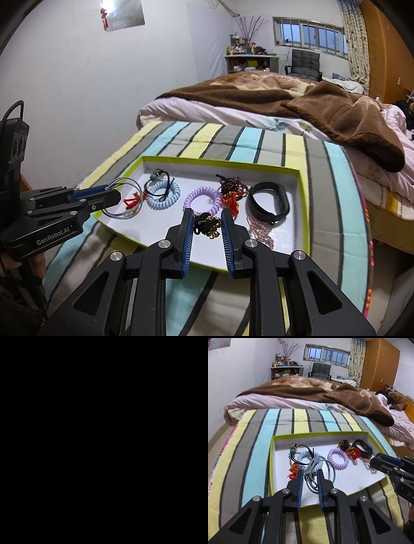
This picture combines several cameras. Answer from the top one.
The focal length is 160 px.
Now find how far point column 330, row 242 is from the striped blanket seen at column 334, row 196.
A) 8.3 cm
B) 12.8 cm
A)
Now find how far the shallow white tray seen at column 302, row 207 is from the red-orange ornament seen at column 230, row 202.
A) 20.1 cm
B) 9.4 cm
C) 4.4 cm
B)
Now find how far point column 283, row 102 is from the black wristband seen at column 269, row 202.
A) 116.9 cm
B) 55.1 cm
B)
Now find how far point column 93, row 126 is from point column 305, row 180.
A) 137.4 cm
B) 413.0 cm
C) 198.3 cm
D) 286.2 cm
A)
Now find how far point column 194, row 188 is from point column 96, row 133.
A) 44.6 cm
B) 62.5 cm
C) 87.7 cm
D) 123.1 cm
D)
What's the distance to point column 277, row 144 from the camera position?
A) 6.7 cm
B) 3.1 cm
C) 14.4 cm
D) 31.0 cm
D)
